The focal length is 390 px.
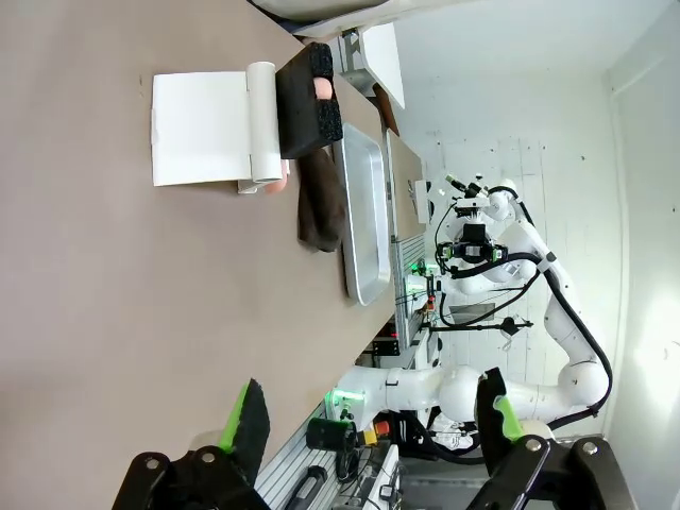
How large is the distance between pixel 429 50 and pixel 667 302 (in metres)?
2.954

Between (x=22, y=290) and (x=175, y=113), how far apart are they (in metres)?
0.194

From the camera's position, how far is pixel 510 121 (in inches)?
130.29

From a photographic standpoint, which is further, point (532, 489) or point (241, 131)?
point (241, 131)

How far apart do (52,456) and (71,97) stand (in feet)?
0.825

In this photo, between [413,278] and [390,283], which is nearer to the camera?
[390,283]

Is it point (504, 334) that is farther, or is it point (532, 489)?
point (504, 334)

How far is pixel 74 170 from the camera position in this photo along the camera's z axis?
0.221m

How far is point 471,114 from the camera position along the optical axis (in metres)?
3.434

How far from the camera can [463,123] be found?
3477mm

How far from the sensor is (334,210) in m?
0.574

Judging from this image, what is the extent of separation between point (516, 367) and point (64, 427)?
3914 mm

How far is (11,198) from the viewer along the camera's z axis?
17.4 centimetres

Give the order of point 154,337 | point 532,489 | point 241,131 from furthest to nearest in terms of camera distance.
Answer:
1. point 241,131
2. point 154,337
3. point 532,489

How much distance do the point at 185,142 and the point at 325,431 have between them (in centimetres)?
76.1

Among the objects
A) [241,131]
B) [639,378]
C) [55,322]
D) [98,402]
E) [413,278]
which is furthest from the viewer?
[639,378]

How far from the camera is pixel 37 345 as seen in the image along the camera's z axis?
189 millimetres

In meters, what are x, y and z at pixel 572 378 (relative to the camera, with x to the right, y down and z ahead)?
(0.588, 0.299, 0.823)

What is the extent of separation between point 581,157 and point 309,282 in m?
3.597

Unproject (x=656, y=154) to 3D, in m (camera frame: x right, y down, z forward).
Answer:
(2.501, -0.842, 2.225)

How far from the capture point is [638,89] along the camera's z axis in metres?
2.293

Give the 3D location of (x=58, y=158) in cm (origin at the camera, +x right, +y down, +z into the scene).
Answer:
(-19.2, -7.0, 20.7)

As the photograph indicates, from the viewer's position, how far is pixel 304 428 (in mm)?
853
